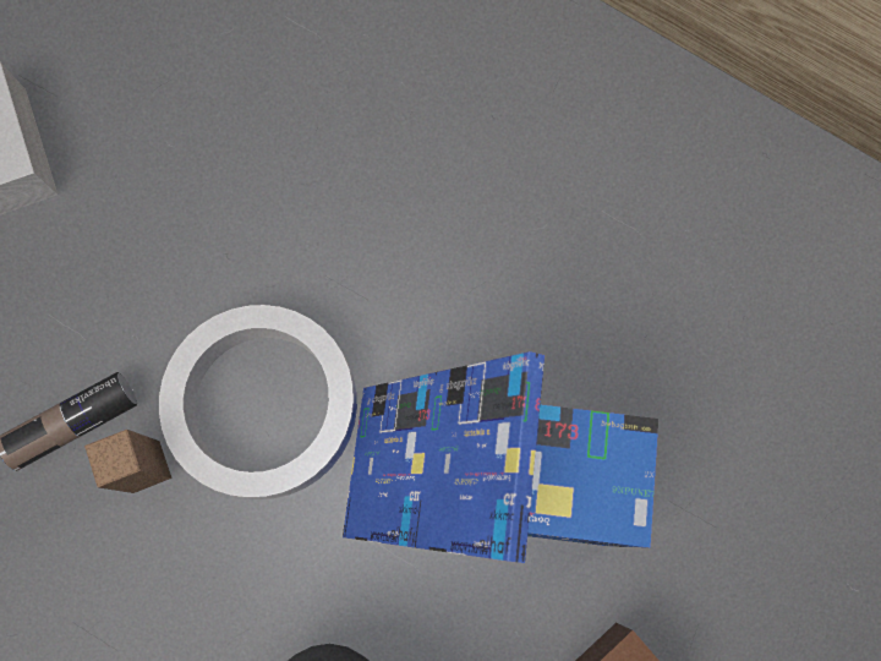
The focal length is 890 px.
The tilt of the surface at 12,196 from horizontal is 90 degrees.
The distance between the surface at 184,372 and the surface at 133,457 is 5.7cm.
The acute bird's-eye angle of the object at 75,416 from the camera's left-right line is 30 degrees.
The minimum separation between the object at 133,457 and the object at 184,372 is 0.9cm.
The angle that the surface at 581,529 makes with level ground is 0 degrees.
